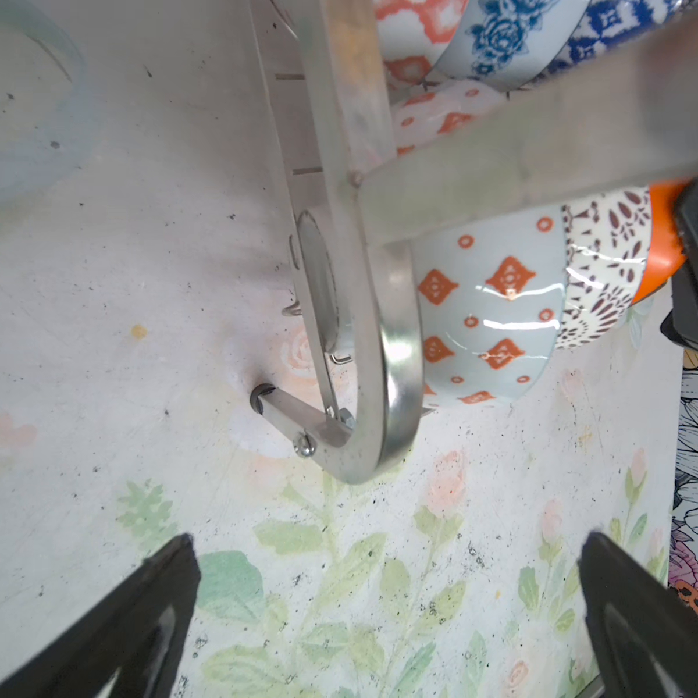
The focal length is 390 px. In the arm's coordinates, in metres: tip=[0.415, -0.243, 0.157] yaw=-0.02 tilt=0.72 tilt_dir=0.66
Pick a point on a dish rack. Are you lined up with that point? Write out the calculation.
Dish rack: pixel (394, 373)
Where the gripper would land if lowered vertically: (236, 428)
Error right in the image ≈ -0.003 m
Error up in the image ≈ 0.044 m
Image right, in the arm's axes = (cos(yaw), sin(yaw)) = (cos(-0.02), sin(-0.02)) = (1.000, -0.020)
Image up, in the arm's axes = (-sin(yaw), cos(yaw)) = (0.020, 1.000)
Move = error right × image right + error up × image up = -0.003 × (1.000, -0.020) + 0.044 × (0.020, 1.000) = (-0.002, 0.044) m
Target = tip + move = (0.415, -0.243) + (-0.002, 0.044) = (0.413, -0.199) m
Length of the move = √((-0.002)² + 0.044²) = 0.044 m
Lined up (within 0.02 m)? 0.044 ≥ 0.02, so no
